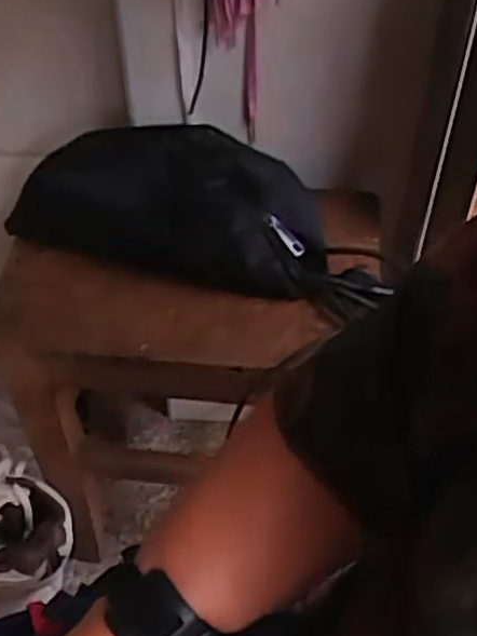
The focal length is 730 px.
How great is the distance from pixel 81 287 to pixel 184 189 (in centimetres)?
12.8

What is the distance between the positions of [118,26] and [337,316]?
38.7 centimetres

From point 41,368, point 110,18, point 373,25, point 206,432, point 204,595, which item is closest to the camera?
point 204,595

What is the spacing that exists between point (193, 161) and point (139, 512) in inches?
19.67

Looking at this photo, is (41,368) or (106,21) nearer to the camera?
(41,368)

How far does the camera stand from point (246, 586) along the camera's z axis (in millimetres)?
330

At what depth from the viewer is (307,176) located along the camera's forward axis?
29.71 inches

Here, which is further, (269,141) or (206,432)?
(206,432)

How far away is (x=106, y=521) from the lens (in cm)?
95.0

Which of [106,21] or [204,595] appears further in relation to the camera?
[106,21]

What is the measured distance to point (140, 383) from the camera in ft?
2.00

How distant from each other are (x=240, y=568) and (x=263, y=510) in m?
0.03

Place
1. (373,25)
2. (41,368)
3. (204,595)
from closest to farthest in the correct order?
(204,595)
(41,368)
(373,25)

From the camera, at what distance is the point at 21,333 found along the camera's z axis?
0.62m

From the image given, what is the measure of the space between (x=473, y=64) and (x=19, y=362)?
0.41m

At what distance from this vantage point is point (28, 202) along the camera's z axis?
66.6cm

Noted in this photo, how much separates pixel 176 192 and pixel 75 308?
0.456 feet

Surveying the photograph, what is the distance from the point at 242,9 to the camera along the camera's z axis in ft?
2.03

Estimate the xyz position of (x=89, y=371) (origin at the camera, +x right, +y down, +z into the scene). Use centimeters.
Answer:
(-12.5, 4.7, 60.7)

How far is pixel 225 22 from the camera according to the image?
628mm

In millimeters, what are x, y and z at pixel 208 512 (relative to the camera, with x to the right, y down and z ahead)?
(-14, 93, 341)

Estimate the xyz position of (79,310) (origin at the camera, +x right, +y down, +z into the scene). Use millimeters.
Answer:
(-134, -4, 620)

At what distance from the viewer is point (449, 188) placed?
2.076 ft
